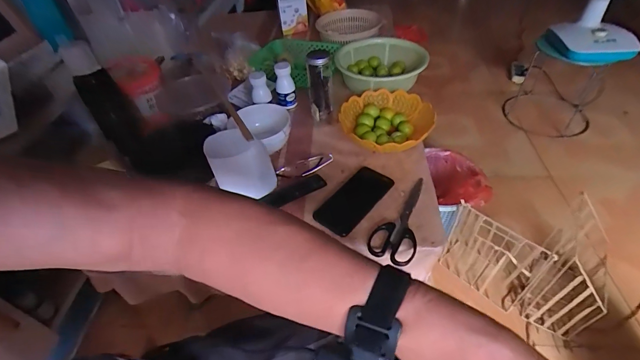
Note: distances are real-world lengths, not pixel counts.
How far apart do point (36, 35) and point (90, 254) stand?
3.377 feet

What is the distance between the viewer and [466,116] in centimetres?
139.7

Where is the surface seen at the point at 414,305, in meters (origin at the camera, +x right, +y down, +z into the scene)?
(0.062, 0.081, 0.214)

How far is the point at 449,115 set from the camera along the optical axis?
4.583ft

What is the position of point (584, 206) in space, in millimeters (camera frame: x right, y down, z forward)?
(628, 62, 778)

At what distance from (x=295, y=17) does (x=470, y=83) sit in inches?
38.47

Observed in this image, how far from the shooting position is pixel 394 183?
63.0cm

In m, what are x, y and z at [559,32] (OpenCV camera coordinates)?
(0.854, -0.527, 1.168)

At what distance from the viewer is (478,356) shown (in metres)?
0.20

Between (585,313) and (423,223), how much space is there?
49.8 centimetres

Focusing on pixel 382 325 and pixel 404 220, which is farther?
pixel 404 220

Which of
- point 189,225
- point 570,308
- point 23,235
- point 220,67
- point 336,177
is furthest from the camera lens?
point 220,67

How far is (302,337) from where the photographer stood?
381mm

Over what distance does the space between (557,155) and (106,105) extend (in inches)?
59.27

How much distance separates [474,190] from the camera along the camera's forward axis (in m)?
0.87

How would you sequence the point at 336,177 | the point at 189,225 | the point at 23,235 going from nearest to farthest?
1. the point at 23,235
2. the point at 189,225
3. the point at 336,177

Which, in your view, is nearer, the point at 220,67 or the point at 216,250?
the point at 216,250

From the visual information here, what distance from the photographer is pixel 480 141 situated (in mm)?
1382

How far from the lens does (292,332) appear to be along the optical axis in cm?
38.9

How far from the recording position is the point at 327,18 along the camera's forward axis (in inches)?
43.08

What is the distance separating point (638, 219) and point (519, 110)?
23.02 inches

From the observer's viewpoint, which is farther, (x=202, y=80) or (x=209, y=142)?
(x=202, y=80)

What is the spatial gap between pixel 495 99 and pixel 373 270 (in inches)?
61.60
